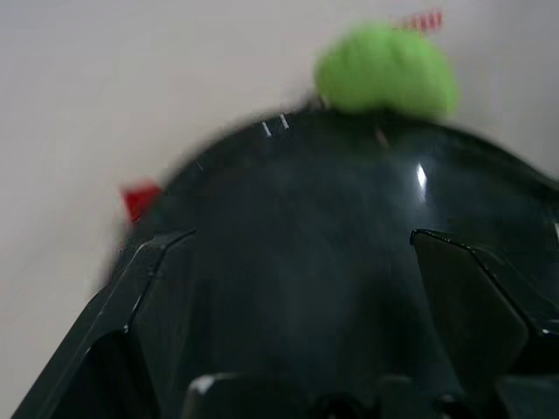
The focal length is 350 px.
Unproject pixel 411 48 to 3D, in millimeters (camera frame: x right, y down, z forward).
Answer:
(63, -77, 162)

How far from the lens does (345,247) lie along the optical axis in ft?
0.455

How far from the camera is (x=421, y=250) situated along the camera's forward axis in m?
0.102

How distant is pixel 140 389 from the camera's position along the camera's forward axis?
0.211ft

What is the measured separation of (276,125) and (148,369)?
0.128 m

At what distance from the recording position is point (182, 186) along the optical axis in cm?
14.9

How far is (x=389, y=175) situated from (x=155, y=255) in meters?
0.116

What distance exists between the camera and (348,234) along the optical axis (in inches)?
5.61

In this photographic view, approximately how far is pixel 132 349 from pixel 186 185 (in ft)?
0.316

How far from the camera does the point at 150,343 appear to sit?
0.214 ft

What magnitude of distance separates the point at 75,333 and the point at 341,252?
0.324 ft

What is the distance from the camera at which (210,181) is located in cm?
15.1

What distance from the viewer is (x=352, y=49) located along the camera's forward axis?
0.554 ft

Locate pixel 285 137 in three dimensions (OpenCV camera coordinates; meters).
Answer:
(0.003, -0.035, 0.165)

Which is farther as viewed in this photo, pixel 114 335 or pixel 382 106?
pixel 382 106

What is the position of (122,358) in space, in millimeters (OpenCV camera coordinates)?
(-28, 26, 61)

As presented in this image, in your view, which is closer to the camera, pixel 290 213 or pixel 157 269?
pixel 157 269

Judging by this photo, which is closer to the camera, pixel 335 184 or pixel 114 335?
pixel 114 335

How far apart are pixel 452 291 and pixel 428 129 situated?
0.343 ft

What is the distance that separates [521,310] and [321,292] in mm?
71

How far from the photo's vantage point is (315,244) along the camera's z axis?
0.140 m
